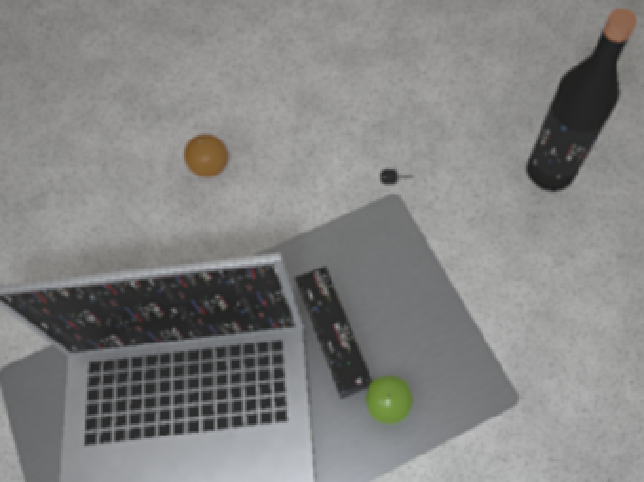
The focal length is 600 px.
> Does the spot at pixel <211, 0> or the spot at pixel <132, 257> sit farther from the camera?
The spot at pixel <211, 0>
> what is distance of the laptop @ <175, 384> to the camera
A rough figure will do.
About 0.81 m
> What's the depth to the box @ <333, 333>? A rough figure will do.
About 0.80 m
> What's the camera's distance to the bottle @ <580, 109>? A rough figure will do.
About 0.73 m
> is the camera less than 0.5 m away from the spot at pixel <306, 433>
Reply YES or NO.
NO
> The spot at pixel <139, 21> is less than 2 m from camera, true? Reply YES or NO.
YES
